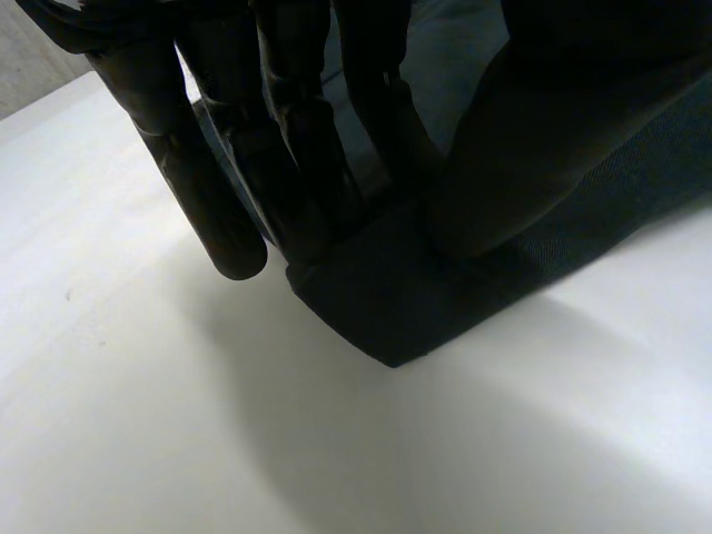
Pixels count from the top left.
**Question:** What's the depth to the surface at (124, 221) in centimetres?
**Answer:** Estimated at 23.2 cm.

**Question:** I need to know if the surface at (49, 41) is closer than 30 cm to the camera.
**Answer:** no

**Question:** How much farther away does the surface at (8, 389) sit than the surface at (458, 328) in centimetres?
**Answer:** Estimated 3.3 cm.

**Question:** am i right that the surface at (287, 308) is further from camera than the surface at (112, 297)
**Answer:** no

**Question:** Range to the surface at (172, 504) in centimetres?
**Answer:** Roughly 12.0 cm.

